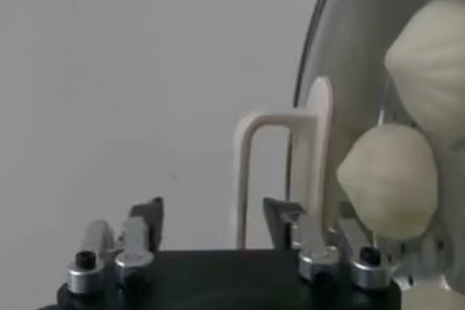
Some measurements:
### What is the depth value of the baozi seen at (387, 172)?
~26.9 cm

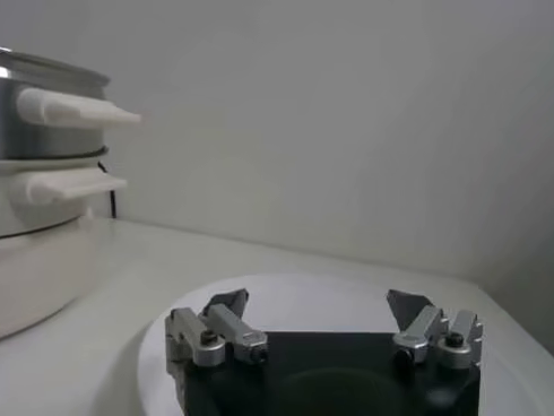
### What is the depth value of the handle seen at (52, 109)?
~26.3 cm

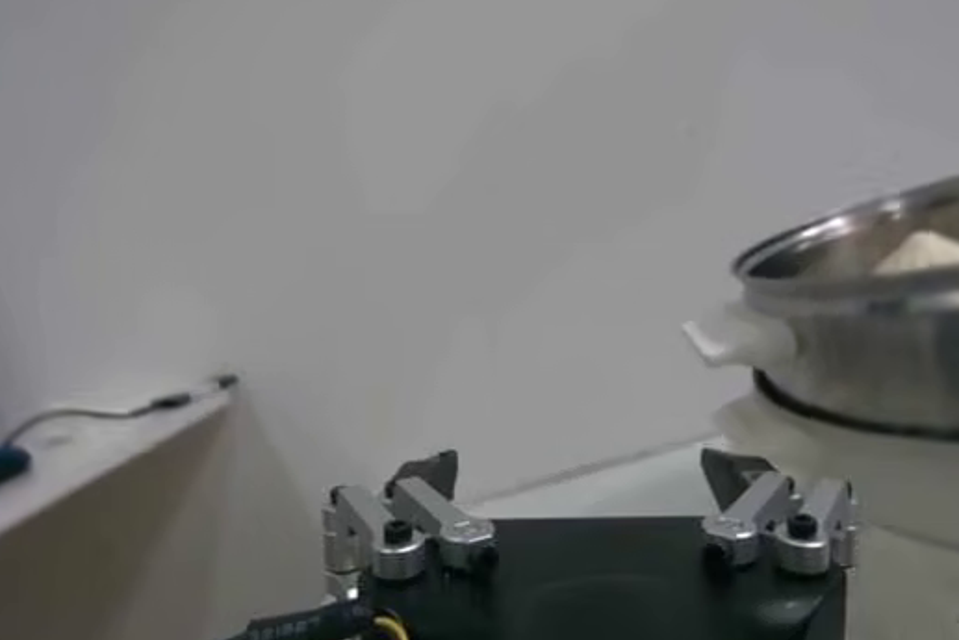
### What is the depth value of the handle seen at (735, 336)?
~31.8 cm

